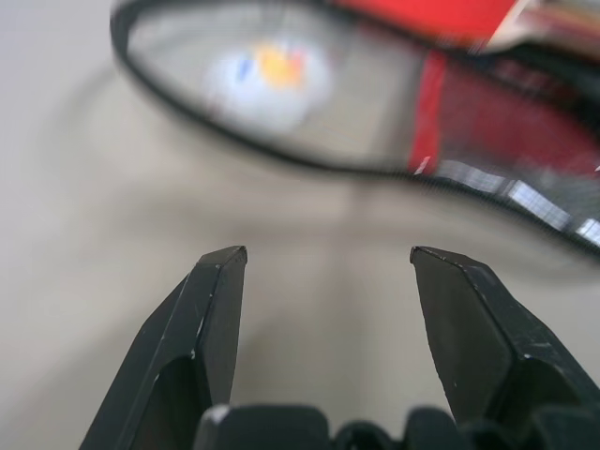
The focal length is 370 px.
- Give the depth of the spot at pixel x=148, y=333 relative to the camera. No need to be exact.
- approximately 6 centimetres
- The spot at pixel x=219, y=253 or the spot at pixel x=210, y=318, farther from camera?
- the spot at pixel x=219, y=253
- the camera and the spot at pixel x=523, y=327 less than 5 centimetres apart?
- no
